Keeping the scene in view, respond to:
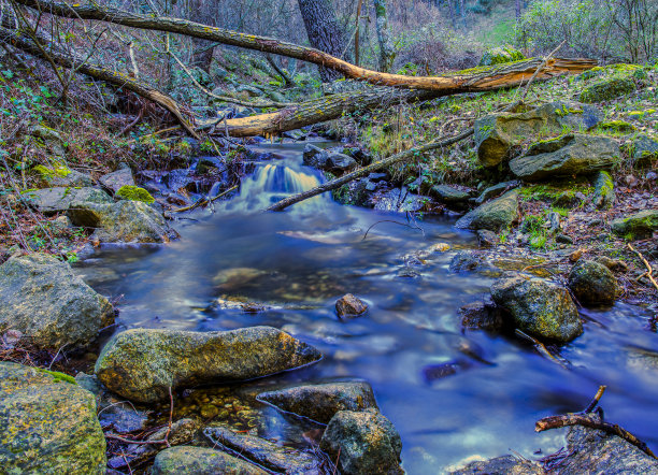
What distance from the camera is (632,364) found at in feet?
9.02

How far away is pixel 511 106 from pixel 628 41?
557 cm

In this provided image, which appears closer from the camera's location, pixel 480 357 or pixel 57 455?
pixel 57 455

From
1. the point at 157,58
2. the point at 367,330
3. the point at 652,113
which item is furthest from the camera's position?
the point at 157,58

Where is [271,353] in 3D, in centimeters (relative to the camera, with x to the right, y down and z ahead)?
(-43, 86, 274)

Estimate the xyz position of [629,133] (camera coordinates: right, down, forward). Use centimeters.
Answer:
(465, -161, 570)

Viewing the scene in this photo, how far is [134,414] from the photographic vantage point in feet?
7.49

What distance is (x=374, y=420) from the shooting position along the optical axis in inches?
76.3

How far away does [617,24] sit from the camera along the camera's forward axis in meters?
9.16

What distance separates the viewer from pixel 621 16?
33.6 feet

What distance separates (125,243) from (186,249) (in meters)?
0.93

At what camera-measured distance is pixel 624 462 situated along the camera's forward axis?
171 cm

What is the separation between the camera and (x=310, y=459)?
2.02m

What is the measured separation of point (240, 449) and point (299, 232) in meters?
4.84

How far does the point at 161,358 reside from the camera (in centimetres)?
242

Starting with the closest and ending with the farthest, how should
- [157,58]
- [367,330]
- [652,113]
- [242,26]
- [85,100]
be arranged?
[367,330]
[652,113]
[85,100]
[157,58]
[242,26]

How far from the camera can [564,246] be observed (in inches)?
175

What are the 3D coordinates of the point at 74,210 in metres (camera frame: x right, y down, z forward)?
(-3.79, -0.41, 5.48)

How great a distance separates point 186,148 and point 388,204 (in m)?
4.88

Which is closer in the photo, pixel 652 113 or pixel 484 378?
pixel 484 378

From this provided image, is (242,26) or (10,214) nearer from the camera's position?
(10,214)

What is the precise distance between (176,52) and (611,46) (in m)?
12.2

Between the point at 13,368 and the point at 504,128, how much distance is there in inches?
264
